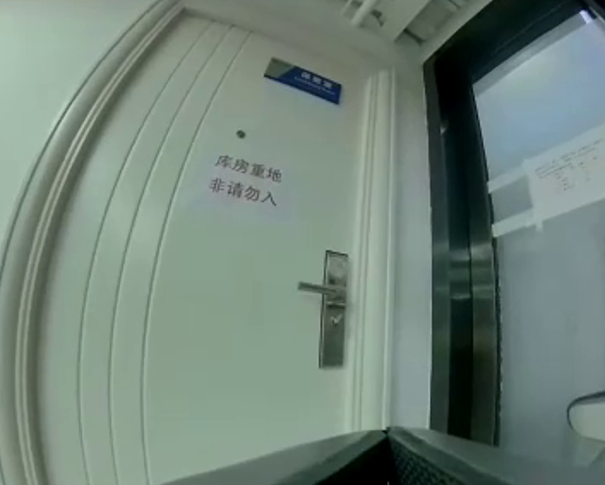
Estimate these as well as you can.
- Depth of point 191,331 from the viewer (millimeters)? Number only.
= 602
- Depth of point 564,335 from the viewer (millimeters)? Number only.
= 409
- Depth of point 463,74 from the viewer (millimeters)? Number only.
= 1092
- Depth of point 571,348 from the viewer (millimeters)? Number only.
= 378
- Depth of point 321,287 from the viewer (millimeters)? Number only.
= 671
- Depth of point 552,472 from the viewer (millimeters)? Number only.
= 30
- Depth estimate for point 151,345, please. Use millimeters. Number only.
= 567
